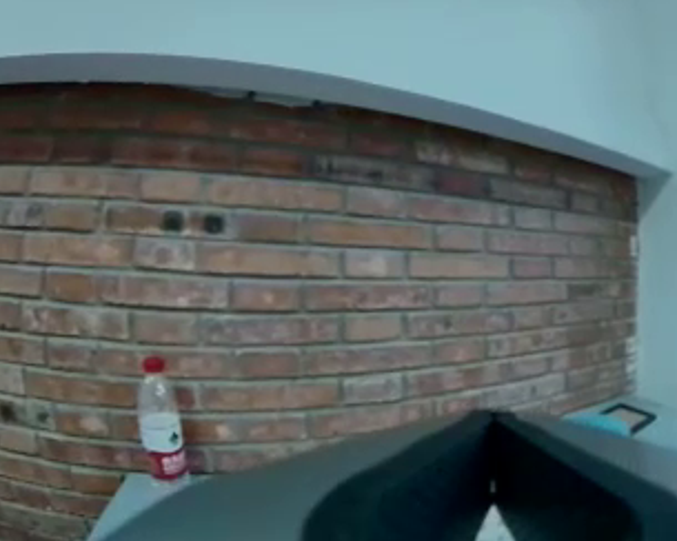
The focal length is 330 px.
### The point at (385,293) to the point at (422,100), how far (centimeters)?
Just about 35.7 cm.

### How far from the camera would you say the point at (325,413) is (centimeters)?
62.8 cm.

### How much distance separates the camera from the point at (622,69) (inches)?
Depth: 21.3 in.

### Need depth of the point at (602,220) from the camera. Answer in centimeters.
Looks like 68.5 cm.

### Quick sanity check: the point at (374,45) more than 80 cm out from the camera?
no

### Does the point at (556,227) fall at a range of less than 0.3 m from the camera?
no

